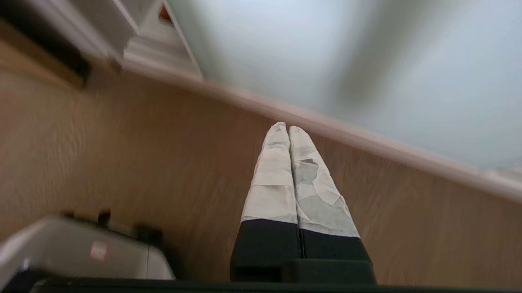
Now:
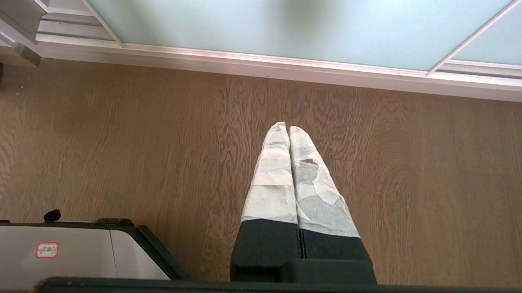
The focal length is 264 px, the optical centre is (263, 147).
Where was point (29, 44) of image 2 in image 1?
[116, 56]
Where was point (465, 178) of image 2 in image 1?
[480, 275]
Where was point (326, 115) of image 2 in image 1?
[355, 177]
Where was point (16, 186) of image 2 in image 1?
[78, 172]
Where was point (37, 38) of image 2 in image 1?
[124, 53]
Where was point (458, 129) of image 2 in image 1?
[484, 223]
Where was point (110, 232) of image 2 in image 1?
[149, 249]
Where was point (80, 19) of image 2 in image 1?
[162, 45]
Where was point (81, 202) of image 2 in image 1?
[124, 200]
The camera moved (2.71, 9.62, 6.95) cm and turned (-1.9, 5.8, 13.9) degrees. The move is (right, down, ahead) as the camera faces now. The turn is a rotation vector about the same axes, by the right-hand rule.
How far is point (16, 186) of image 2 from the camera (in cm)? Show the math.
Match in image 1: (78, 172)
Lens distortion: small
Corrected for the turn = (78, 172) rotated by (1.9, -5.8, -13.9) degrees = (48, 215)
Shift in x = 48 - 16 = 32 px
Pixels from centre = 48 - 263 = -215 px
Depth = (focal length * move right - pixels from centre * move ahead) / shift = (264 * 2.71 - (-215) * 6.95) / 32 = (715.44 - (-1494.25)) / 32 = 2209.69 / 32 = 69.1 cm
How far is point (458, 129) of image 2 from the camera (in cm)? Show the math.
Match in image 1: (484, 223)
Lens distortion: small
Corrected for the turn = (484, 223) rotated by (1.9, -5.8, -13.9) degrees = (451, 161)
Shift in y = 161 - 129 = 32 px
Pixels from centre = 161 - 147 = 14 px
Depth = (focal length * move down - pixels from centre * move ahead) / shift = (264 * 9.62 - 14 * 6.95) / 32 = (2539.68 - 97.3) / 32 = 2442.38 / 32 = 76.3 cm
